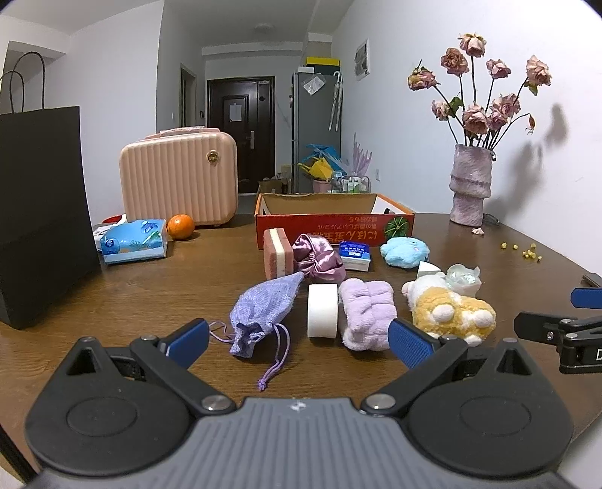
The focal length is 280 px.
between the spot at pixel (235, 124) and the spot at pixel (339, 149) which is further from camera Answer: The spot at pixel (235, 124) is the farther one.
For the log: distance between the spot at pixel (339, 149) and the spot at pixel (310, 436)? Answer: Just about 3.37 m.
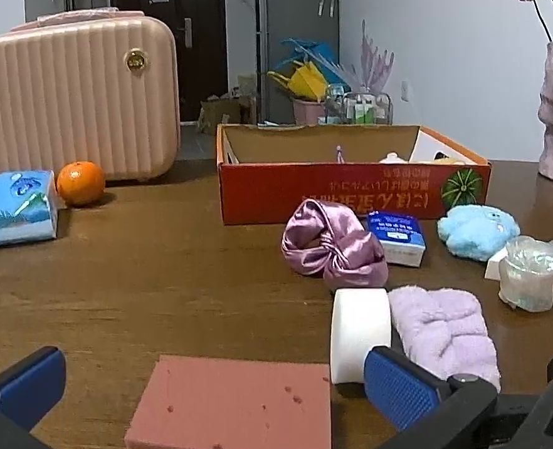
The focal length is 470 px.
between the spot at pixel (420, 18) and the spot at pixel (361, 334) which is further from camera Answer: The spot at pixel (420, 18) is the farther one.
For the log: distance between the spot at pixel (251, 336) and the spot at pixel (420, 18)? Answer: Just about 1.84 m.
